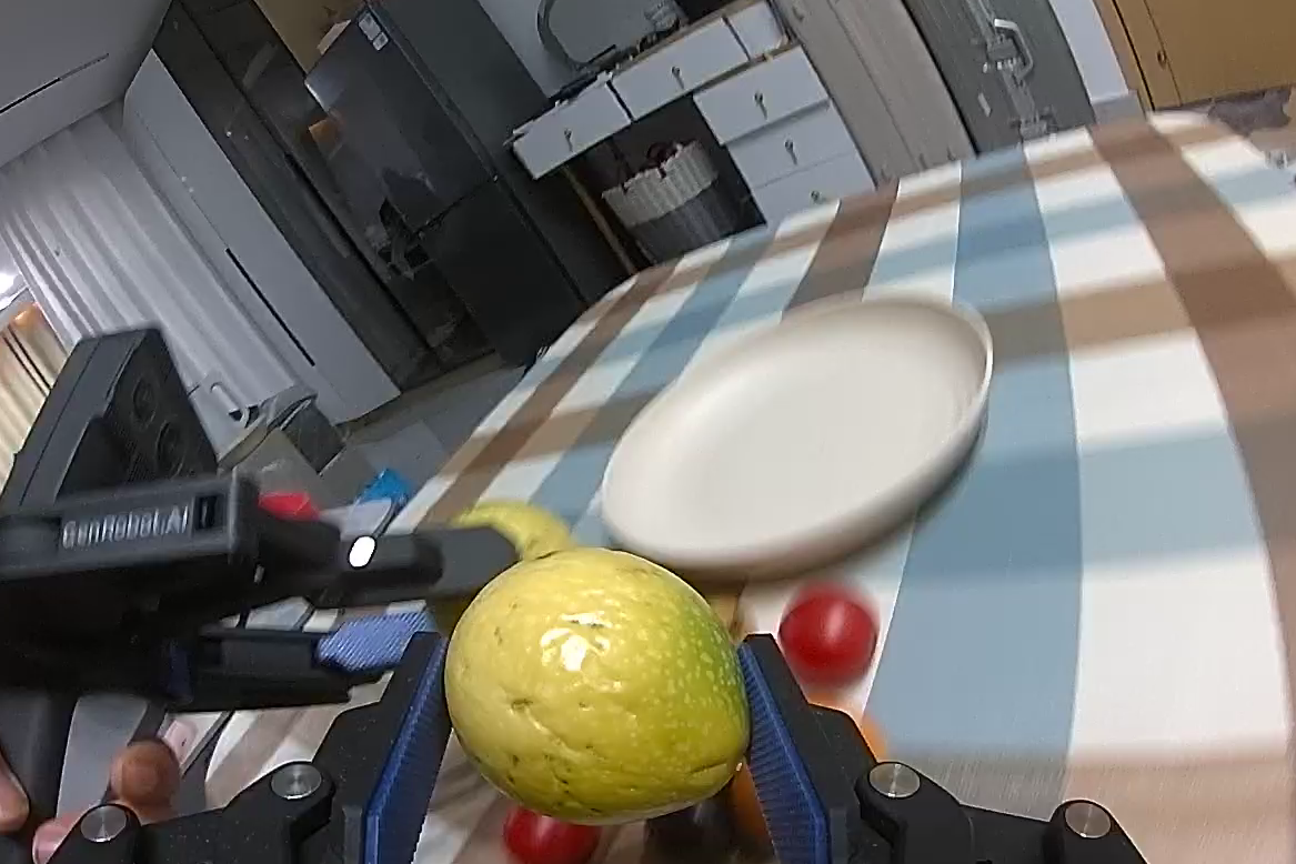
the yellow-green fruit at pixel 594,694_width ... 1.9 inches.
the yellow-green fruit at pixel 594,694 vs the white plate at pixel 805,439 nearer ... The yellow-green fruit.
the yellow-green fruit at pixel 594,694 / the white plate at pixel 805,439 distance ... 9.6 inches.
